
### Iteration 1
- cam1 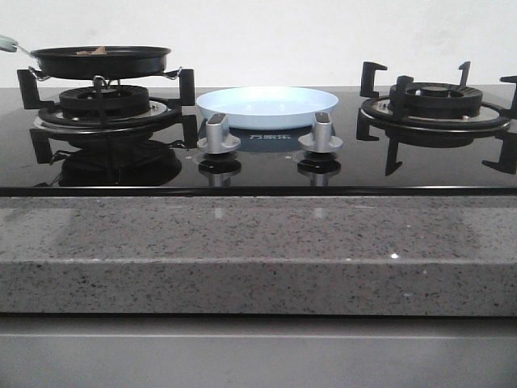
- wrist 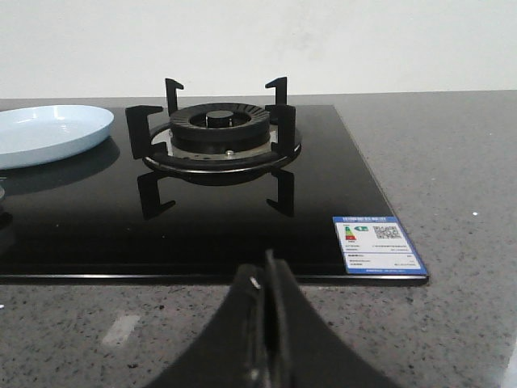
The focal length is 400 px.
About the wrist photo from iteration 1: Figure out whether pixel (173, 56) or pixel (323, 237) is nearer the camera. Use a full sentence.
Weighing pixel (323, 237) against pixel (173, 56) for camera distance, the nearer is pixel (323, 237).
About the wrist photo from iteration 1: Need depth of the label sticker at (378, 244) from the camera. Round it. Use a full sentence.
The z-distance from the camera to the label sticker at (378, 244) is 26 cm.

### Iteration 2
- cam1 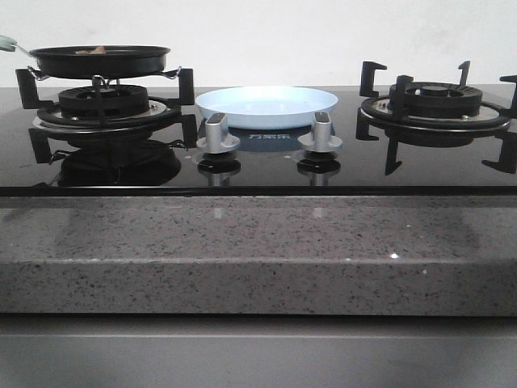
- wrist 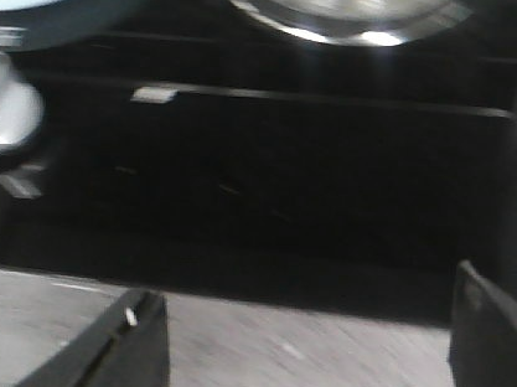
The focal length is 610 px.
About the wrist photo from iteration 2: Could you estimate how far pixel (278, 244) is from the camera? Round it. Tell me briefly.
The camera's distance to pixel (278, 244) comes out to 29 cm.
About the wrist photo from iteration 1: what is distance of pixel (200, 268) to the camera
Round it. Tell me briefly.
Pixel (200, 268) has a depth from the camera of 25 cm.
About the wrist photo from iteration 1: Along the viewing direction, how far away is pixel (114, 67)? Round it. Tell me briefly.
The camera's distance to pixel (114, 67) comes out to 70 cm.
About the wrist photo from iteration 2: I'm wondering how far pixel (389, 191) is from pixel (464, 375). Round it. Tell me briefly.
From pixel (464, 375) to pixel (389, 191) it is 19 cm.
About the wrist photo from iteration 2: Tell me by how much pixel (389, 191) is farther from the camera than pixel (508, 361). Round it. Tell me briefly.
The range offset of pixel (389, 191) beyond pixel (508, 361) is 20 cm.
